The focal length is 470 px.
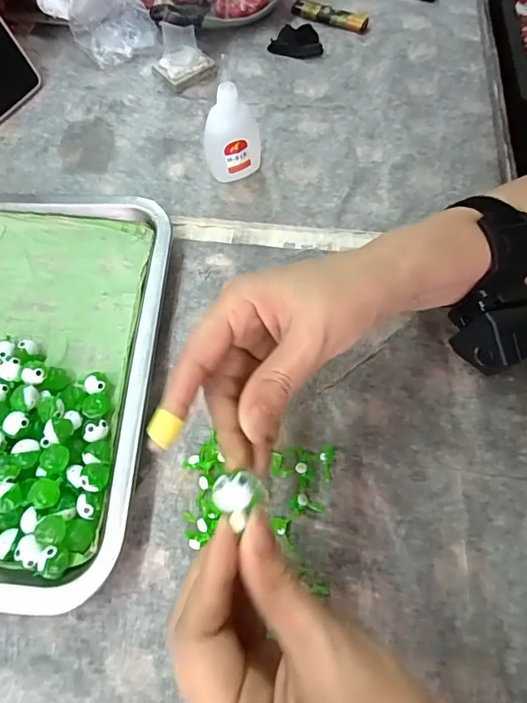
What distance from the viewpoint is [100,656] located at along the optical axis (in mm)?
260

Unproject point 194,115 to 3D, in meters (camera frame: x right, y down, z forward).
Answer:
(-0.063, -0.219, 0.392)

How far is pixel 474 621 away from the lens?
0.27 metres

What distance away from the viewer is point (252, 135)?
1.113 ft

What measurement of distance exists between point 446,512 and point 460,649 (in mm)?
61

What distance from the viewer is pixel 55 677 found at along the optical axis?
253 millimetres

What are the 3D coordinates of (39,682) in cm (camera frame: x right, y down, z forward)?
(-11.1, 15.8, 25.2)

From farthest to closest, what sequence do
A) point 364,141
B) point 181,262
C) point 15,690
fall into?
1. point 364,141
2. point 181,262
3. point 15,690

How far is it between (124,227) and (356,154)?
0.661 ft

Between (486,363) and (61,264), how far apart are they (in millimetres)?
293

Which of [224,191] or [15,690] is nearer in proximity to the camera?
[15,690]

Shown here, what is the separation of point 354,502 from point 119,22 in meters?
0.47

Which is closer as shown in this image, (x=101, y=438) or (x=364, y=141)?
(x=101, y=438)

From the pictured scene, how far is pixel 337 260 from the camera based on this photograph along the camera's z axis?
0.722ft

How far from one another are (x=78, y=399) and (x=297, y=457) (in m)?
0.14

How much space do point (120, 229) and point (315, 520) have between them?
0.792 feet

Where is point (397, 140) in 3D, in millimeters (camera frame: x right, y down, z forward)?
(113, -182, 377)

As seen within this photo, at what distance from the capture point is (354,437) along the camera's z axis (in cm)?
29.7

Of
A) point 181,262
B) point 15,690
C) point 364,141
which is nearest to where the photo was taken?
point 15,690

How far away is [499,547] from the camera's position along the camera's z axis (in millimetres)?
278

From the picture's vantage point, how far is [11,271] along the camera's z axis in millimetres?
334

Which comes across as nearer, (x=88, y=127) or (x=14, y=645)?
(x=14, y=645)

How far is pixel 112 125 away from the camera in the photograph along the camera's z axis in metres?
0.39
